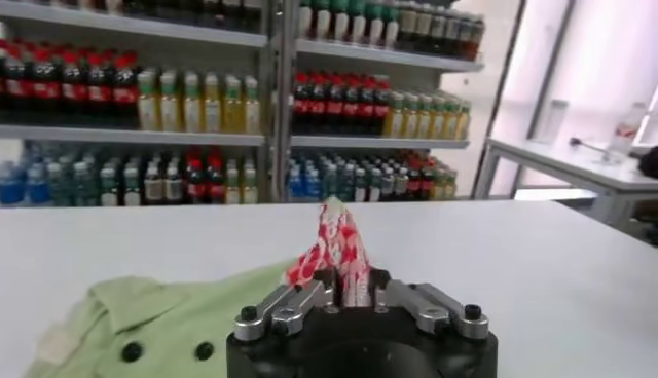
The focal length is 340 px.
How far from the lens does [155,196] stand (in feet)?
4.14

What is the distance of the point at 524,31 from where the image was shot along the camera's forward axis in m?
2.17

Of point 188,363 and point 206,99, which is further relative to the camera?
point 206,99

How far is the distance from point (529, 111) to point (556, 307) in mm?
2470

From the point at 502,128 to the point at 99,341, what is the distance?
104.21 inches

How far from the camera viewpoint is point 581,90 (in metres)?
2.50

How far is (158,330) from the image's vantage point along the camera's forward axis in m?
0.29

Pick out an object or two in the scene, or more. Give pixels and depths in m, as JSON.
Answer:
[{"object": "collar", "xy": [135, 303], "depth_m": 0.314}]

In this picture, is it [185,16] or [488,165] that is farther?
[488,165]

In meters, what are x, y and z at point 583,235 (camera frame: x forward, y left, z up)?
(0.599, -0.454, -0.073)

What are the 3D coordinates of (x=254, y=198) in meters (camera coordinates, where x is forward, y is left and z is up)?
(1.380, 0.303, -0.017)

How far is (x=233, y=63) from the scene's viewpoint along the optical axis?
146.6 cm

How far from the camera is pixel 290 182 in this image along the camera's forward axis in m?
1.40

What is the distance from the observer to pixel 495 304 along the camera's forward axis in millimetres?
388

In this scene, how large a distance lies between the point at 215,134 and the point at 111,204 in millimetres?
453

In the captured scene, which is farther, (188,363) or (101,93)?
(101,93)

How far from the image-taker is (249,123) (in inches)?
50.61

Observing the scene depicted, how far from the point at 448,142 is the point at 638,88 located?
2274 millimetres
